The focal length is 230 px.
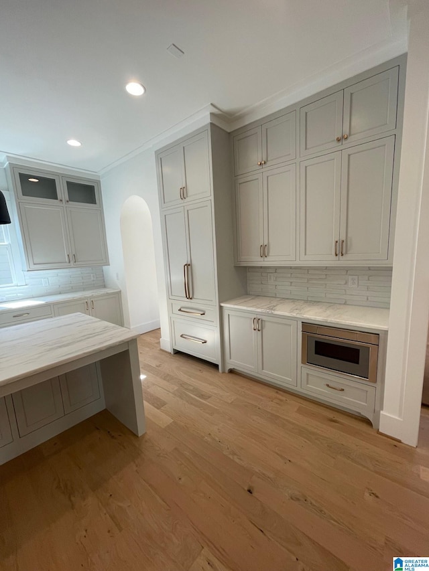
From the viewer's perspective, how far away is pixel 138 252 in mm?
4266

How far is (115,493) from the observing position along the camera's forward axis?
1457mm

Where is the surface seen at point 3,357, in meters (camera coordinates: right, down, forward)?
(-1.33, 0.45, 1.46)

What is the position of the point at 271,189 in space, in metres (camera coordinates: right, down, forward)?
(0.60, -1.01, 2.43)

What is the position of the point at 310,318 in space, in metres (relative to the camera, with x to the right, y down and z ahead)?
(0.84, 0.29, 2.06)

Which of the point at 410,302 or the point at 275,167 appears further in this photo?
the point at 275,167

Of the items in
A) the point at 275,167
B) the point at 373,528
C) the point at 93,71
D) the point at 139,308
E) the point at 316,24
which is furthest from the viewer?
the point at 139,308

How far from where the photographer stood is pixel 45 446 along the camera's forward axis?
1847 mm

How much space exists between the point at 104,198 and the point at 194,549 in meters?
4.49

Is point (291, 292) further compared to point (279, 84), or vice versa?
point (291, 292)

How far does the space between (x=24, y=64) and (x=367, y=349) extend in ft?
10.9

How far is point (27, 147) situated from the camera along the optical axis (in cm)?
300

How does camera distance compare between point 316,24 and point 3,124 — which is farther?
point 3,124

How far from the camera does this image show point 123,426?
80.2 inches

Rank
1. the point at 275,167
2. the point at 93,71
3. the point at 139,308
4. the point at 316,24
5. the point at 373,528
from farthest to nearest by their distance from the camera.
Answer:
the point at 139,308 → the point at 275,167 → the point at 93,71 → the point at 316,24 → the point at 373,528

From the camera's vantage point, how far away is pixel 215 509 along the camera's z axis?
1.34 m

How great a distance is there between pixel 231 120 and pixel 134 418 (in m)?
3.13

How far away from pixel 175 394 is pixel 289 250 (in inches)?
75.5

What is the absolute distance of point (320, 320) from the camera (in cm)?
200

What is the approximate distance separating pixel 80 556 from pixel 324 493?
1.35 metres

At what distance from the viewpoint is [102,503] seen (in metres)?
1.40

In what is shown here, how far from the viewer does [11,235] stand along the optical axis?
348 centimetres

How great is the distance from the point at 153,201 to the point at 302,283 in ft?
7.56
